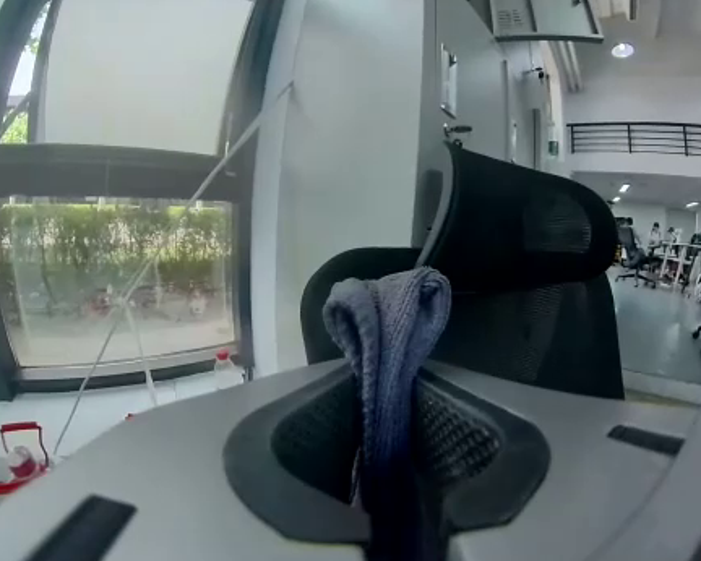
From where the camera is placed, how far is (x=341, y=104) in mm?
356

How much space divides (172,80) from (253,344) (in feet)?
3.293

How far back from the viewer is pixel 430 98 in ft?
0.818

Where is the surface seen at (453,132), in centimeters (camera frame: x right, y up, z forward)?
(14.2, 20.4, 28.4)

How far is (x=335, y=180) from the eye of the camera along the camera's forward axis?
390 mm

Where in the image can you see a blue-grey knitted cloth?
[388, 349]

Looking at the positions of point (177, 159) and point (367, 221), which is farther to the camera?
point (177, 159)

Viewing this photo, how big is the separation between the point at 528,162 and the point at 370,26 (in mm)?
576

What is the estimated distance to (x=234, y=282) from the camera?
904mm

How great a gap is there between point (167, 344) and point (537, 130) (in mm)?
1504

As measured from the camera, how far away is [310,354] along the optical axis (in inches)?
8.39

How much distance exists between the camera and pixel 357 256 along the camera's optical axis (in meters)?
0.232

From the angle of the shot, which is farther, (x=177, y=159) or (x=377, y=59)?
(x=177, y=159)

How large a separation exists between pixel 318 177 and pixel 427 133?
0.757 ft

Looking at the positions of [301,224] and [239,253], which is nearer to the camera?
[301,224]

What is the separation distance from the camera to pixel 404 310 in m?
0.088

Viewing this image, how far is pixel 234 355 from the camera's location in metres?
0.918

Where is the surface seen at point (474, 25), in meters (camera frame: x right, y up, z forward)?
(0.225, 0.473, 0.277)
